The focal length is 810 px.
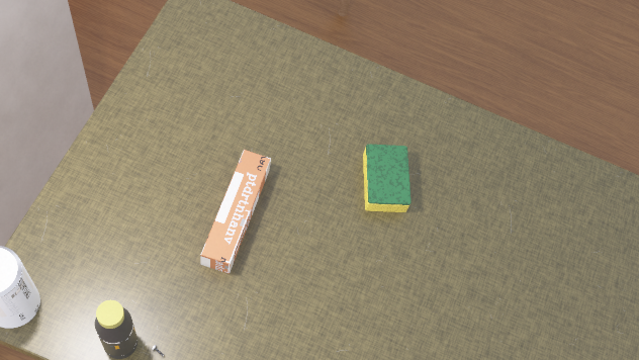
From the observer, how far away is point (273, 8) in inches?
94.04

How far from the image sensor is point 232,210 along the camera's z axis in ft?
3.61

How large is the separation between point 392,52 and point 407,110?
3.792 ft

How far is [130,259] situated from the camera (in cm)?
109.0

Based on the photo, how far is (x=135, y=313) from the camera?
1.06m

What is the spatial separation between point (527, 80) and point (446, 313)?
143.6 centimetres

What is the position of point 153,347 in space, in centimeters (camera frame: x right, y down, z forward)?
(-21.1, 21.2, 103.4)

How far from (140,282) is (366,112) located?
0.42 metres

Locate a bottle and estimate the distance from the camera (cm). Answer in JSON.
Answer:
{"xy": [115, 330], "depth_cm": 94.0}

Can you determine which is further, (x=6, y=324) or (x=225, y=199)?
(x=225, y=199)

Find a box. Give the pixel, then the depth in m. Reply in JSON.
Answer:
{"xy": [236, 211], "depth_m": 1.099}

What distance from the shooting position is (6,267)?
3.087 feet

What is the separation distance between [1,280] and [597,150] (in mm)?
1810

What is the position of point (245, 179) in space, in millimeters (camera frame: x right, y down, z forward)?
(-102, -1, 1122)

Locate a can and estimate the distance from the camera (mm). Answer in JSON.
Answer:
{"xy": [0, 286], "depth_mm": 930}

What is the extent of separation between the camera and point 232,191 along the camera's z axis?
1.11 m

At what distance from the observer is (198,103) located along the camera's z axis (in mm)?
1211

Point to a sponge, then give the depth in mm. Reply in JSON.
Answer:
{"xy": [386, 178], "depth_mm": 1157}

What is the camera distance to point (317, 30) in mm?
2373
